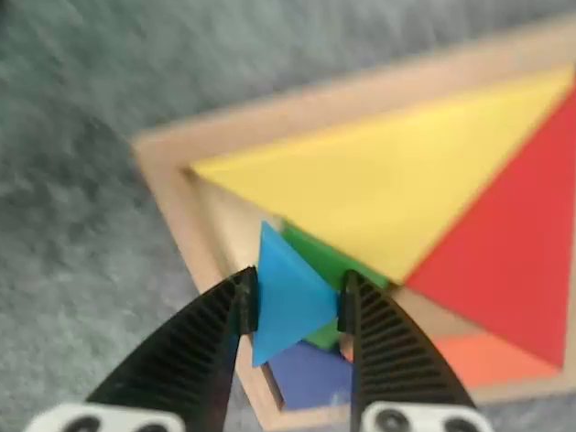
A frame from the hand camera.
depth reading for the spot at pixel (496, 318) ... 5.2 in
depth to the yellow triangle seen at (388, 193) ... 4.5 in
far object the tray seen at (342, 93) vs the spot at pixel (340, 405) ... the spot at pixel (340, 405)
